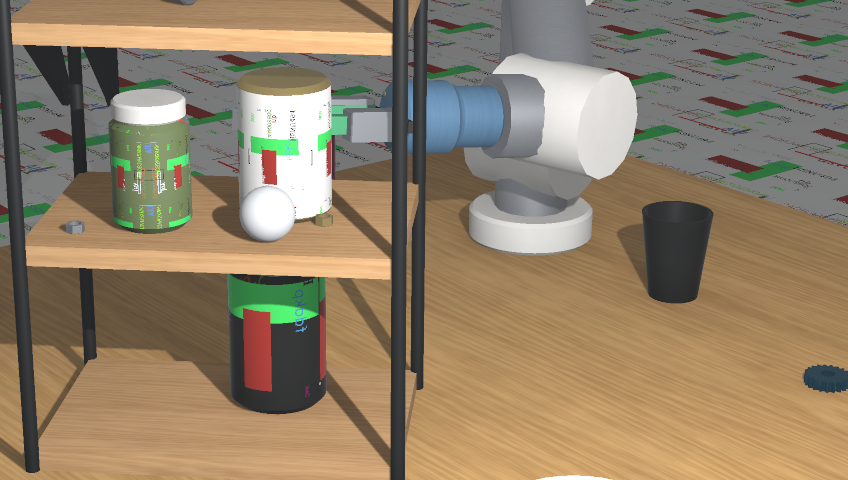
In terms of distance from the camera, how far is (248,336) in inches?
59.68

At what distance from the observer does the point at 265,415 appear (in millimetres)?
1537

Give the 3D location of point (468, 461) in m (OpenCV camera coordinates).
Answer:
(0.036, 0.178, 1.497)

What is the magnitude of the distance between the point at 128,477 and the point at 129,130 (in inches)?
10.83

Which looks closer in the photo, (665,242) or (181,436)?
(181,436)

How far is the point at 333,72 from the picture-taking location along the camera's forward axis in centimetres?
512.5

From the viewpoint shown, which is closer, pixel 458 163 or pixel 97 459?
pixel 97 459

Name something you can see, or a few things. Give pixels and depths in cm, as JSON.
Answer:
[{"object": "jar", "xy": [150, 161], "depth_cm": 141.5}]

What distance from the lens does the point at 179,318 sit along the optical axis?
1779 millimetres

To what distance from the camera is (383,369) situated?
5.344 feet

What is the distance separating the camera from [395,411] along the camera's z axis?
1.428 meters

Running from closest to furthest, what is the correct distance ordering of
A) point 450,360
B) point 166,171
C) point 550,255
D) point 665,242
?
point 166,171, point 450,360, point 665,242, point 550,255

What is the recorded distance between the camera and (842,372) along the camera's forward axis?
165.0 cm

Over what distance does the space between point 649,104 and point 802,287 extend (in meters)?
3.005

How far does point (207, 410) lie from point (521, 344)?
32.9cm

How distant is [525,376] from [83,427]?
1.299ft

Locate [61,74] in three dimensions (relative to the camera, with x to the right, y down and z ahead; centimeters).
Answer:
(-39.3, -17.9, 201.9)

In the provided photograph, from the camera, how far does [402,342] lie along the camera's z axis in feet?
4.623
